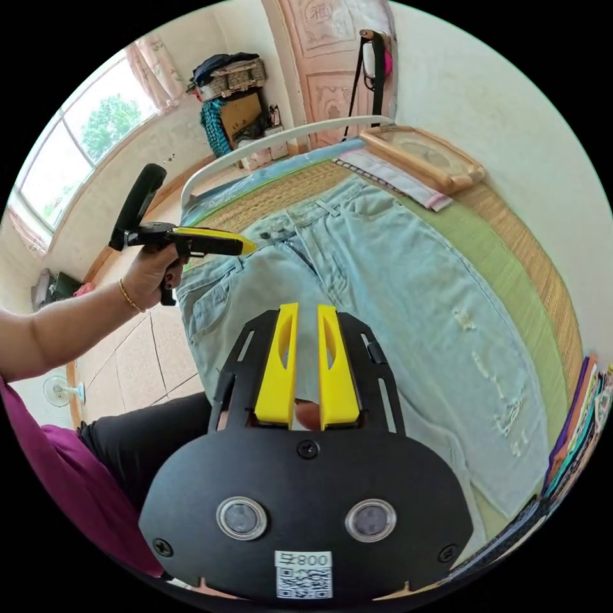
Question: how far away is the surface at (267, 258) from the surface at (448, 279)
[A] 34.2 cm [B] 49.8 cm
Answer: A

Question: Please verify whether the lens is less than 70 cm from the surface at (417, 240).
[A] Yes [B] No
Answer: A

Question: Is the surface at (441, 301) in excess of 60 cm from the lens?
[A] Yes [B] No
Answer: B

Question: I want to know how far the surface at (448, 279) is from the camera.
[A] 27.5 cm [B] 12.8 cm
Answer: A

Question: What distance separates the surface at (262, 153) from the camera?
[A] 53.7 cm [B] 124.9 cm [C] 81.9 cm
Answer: B

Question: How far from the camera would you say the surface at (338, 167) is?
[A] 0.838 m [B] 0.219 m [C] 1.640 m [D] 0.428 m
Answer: D

